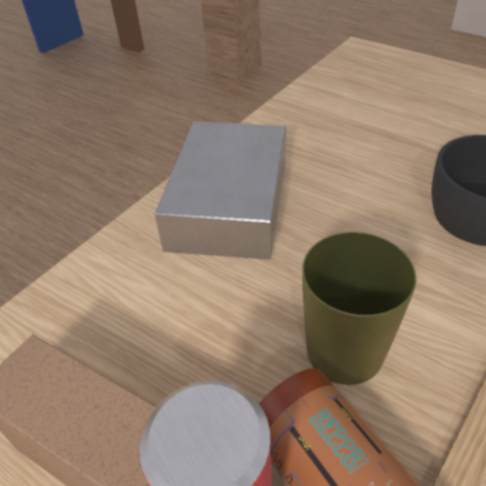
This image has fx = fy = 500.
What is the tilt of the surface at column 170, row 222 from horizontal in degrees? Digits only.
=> 90
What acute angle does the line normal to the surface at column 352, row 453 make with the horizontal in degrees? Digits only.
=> 85
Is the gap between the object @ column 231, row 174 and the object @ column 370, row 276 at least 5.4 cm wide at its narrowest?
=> yes
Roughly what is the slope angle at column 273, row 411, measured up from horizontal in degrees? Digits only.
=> 36
